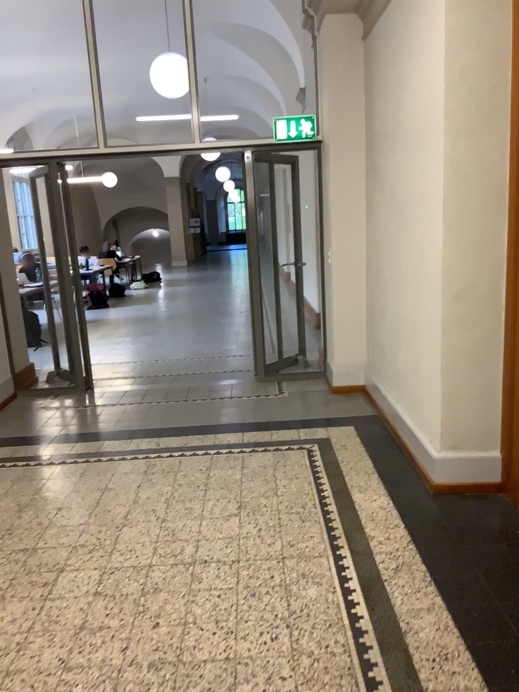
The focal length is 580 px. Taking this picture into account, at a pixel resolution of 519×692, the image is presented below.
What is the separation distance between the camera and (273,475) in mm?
3445

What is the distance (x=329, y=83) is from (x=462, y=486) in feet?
10.8

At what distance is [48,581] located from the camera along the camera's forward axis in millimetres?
2535

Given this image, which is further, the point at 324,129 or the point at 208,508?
the point at 324,129

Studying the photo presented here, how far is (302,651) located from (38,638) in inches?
39.7

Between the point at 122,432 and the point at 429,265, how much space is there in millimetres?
2540

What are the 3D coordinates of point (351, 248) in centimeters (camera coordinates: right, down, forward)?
(77, -75, 480)

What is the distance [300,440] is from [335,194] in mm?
2068

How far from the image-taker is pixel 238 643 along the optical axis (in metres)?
2.09

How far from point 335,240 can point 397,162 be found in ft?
3.87

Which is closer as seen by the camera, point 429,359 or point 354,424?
point 429,359

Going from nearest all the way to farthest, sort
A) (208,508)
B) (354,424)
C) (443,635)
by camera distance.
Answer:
1. (443,635)
2. (208,508)
3. (354,424)

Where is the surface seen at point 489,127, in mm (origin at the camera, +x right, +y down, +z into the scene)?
(1106, -1012, 2764)

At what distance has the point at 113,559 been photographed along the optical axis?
105 inches

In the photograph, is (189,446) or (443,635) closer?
(443,635)

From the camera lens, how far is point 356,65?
15.0 ft

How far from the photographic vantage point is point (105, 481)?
350cm

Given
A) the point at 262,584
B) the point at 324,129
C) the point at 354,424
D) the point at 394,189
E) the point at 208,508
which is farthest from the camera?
the point at 324,129

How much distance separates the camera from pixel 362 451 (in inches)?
146

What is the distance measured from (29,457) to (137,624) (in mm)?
2059

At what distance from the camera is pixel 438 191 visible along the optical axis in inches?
113

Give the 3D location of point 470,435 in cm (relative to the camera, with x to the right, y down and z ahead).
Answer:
(114, 52, 311)

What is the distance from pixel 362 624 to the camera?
7.04 feet
